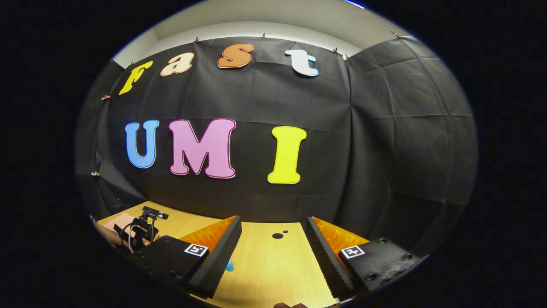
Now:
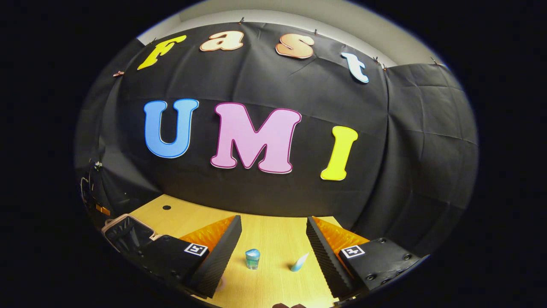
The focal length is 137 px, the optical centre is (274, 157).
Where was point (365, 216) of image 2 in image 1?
[339, 222]
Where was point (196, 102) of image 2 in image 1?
[157, 122]
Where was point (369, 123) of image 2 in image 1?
[322, 118]
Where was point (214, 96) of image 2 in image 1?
[168, 115]
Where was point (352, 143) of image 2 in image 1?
[301, 142]
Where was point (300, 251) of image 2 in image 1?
[245, 255]
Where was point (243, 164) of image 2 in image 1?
[193, 171]
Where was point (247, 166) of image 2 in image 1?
[196, 172]
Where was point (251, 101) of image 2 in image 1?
[194, 116]
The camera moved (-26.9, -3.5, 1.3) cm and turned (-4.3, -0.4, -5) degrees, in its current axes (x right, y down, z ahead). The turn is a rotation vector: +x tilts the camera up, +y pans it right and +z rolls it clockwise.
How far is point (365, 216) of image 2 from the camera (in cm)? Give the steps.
Match in image 1: (339, 222)
Lens distortion: too large to triangulate
Depth by eye ≈ 74.3 cm
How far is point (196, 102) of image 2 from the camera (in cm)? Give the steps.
Match in image 1: (157, 122)
Lens distortion: too large to triangulate
Depth by eye ≈ 50.1 cm
